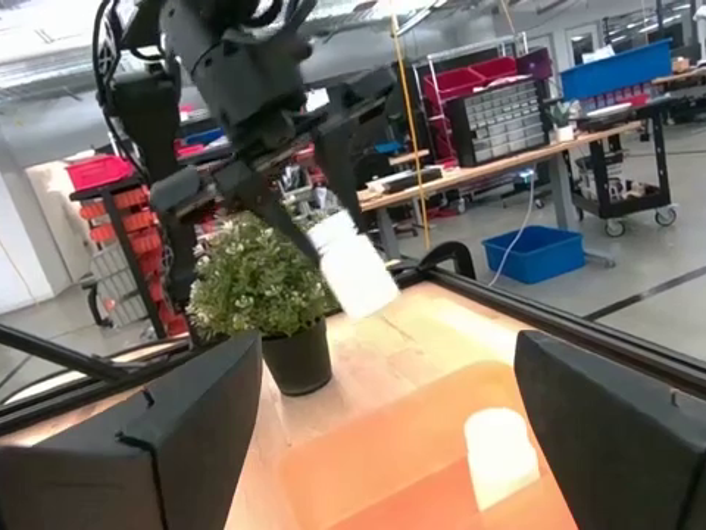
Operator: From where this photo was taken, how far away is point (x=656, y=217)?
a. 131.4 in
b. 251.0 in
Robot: a. 131.4 in
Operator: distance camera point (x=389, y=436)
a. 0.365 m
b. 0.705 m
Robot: a. 0.365 m
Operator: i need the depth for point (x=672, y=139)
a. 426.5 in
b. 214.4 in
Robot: b. 214.4 in
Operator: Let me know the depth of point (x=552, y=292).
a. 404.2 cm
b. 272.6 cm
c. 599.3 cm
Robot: b. 272.6 cm
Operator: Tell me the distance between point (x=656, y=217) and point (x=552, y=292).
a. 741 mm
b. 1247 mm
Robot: b. 1247 mm
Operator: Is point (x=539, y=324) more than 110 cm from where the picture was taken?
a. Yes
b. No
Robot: b. No
